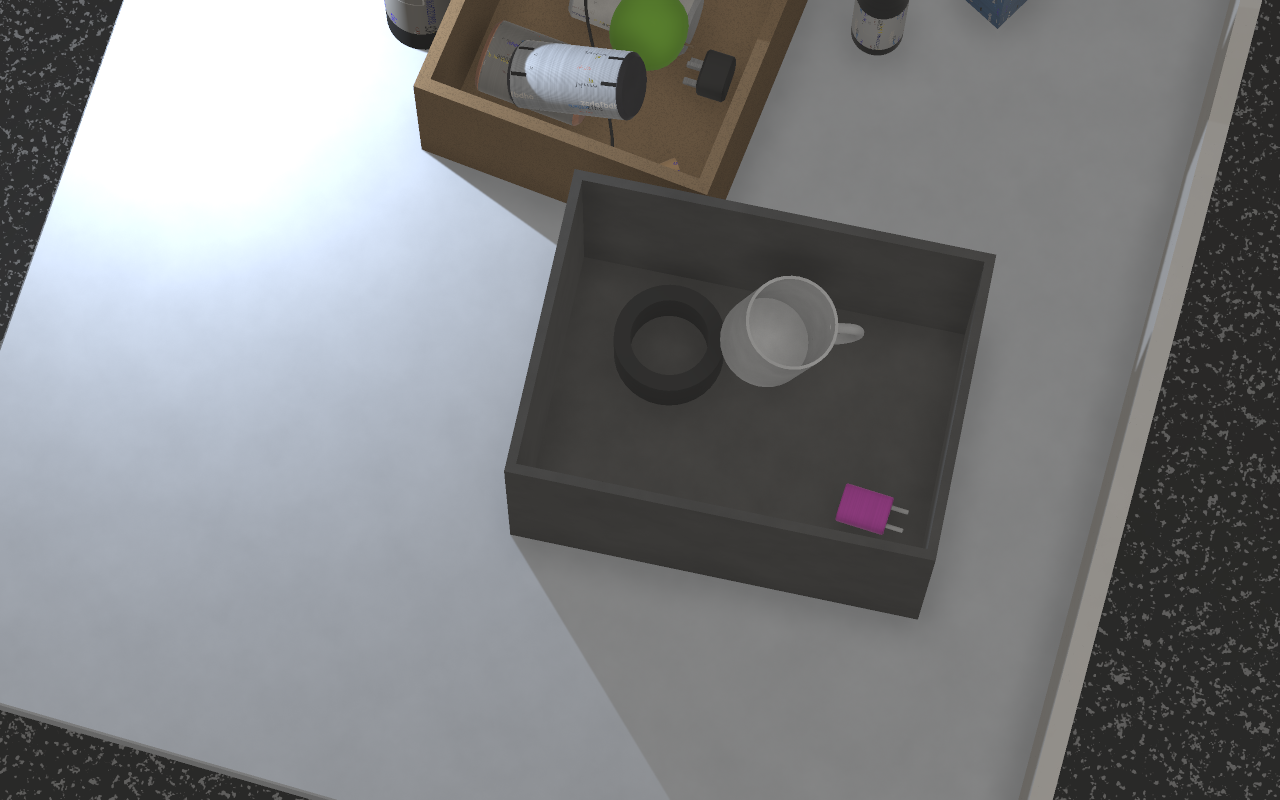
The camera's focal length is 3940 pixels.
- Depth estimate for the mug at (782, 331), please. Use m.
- Around 3.81 m
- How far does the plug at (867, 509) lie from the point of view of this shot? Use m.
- Around 3.77 m
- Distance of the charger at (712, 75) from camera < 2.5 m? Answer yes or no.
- No
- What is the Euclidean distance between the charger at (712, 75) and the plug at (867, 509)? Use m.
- Around 0.46 m
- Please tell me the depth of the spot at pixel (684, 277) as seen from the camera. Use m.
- Around 3.87 m
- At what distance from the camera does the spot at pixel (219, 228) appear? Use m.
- Around 3.88 m
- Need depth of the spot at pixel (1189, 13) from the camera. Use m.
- Around 3.96 m
